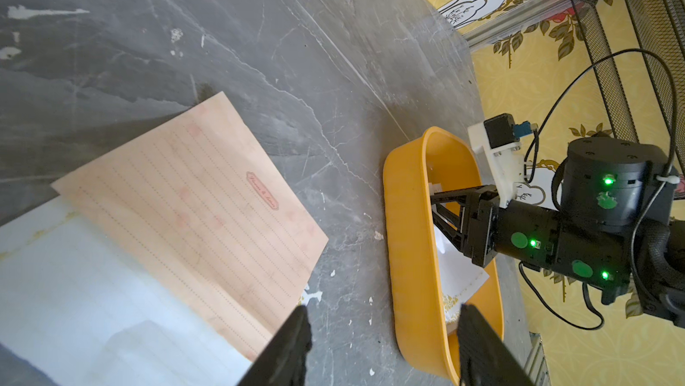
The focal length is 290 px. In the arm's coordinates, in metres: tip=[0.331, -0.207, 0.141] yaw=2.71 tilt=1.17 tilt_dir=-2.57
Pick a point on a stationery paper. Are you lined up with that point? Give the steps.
Stationery paper: pixel (187, 194)
Going straight down, the gripper lands at: (211, 310)
Error right in the image ≈ -0.025 m
Error up in the image ≈ 0.058 m
Image right, in the arm's axes = (cos(yaw), sin(yaw)) = (cos(2.71), sin(2.71)) = (-0.908, 0.418)
Image up, in the arm's axes = (-sin(yaw), cos(yaw)) = (-0.418, -0.908)
Move = error right · image right + error up · image up = -0.025 · (-0.908, 0.418) + 0.058 · (-0.418, -0.908) = (-0.002, -0.063) m
New position = tip + move = (0.331, -0.207) + (-0.002, -0.063) = (0.329, -0.270) m
Distance to move = √((-0.002)² + (-0.063)²) = 0.063 m
Lined up (within 0.02 m)? 0.063 ≥ 0.02, so no
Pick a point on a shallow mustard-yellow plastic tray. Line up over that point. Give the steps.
Shallow mustard-yellow plastic tray: pixel (435, 158)
Going straight down, the gripper lands at: (211, 310)
Error right in the image ≈ 0.240 m
Error up in the image ≈ 0.163 m
Image right, in the arm's axes = (cos(yaw), sin(yaw)) = (cos(2.71), sin(2.71)) = (-0.908, 0.418)
Image up, in the arm's axes = (-sin(yaw), cos(yaw)) = (-0.418, -0.908)
Move = error right · image right + error up · image up = 0.240 · (-0.908, 0.418) + 0.163 · (-0.418, -0.908) = (-0.286, -0.048) m
New position = tip + move = (0.331, -0.207) + (-0.286, -0.048) = (0.045, -0.255) m
Distance to move = √((-0.286)² + (-0.048)²) = 0.290 m
Lined up already (within 0.02 m)? 0.290 ≥ 0.02, so no
